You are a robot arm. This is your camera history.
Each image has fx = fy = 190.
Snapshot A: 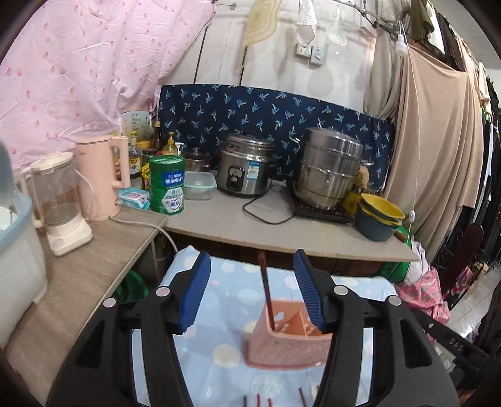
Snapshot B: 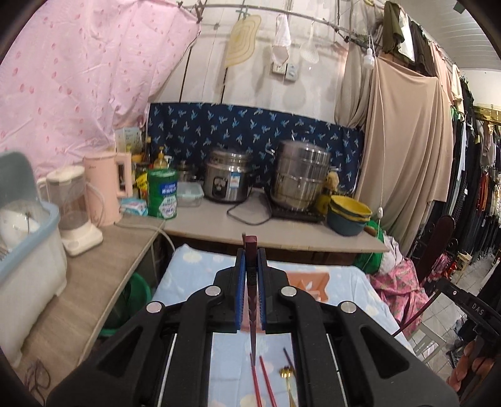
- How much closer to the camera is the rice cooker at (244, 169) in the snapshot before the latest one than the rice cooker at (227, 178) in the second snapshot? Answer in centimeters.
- 12.4 centimetres
